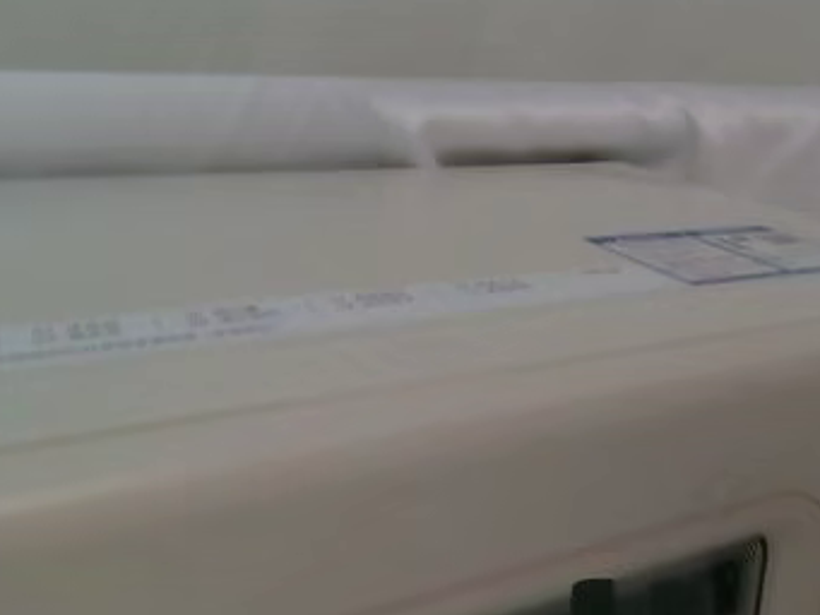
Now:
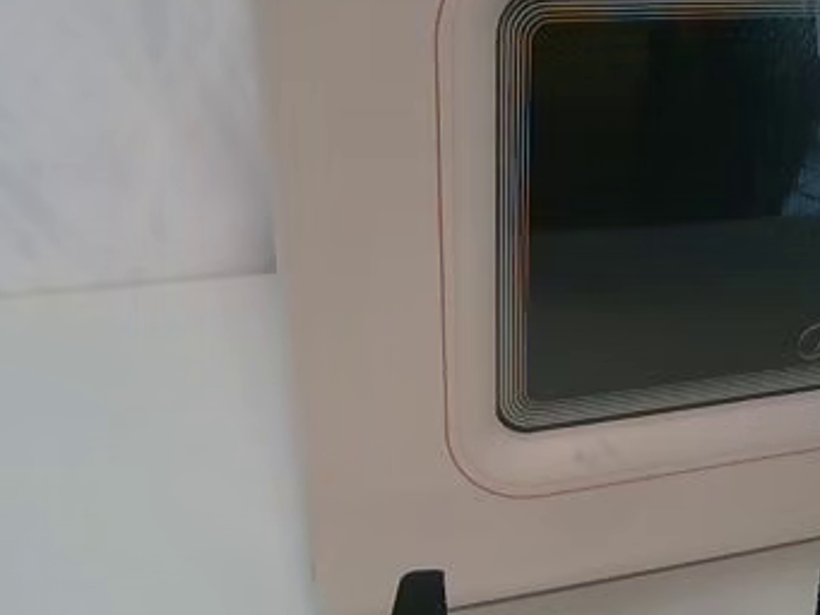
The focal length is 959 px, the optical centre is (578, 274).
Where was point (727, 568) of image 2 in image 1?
out of view
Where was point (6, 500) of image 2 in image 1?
out of view
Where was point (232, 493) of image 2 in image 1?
out of view
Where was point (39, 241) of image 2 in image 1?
out of view
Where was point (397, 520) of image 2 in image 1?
out of view
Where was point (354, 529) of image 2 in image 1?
out of view
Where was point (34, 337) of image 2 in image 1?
out of view
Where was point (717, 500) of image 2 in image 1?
out of view
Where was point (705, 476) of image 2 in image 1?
out of view
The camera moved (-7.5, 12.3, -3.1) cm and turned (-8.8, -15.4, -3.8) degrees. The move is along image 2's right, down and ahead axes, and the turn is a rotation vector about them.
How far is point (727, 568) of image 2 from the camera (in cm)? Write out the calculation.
In image 1: out of view, so can't triangulate
Depth ≈ 33.1 cm
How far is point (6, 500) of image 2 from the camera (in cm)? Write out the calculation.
In image 1: out of view, so can't triangulate
Depth ≈ 36.4 cm
